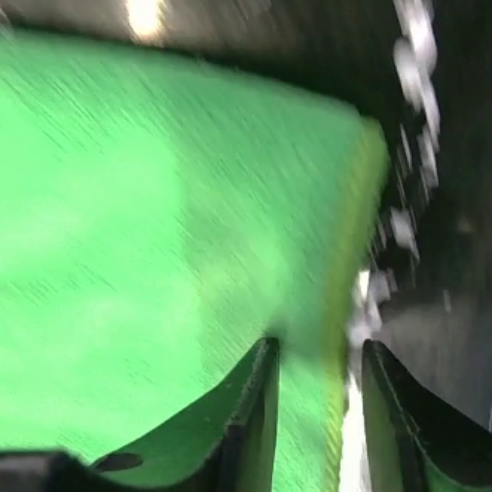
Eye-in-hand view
How much reach is still needed along the approach axis to get level with the green towel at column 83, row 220? A rough figure will do.
Answer: 2 centimetres
Would you say the green towel is left or right of the gripper?
Options: right | left
Answer: left
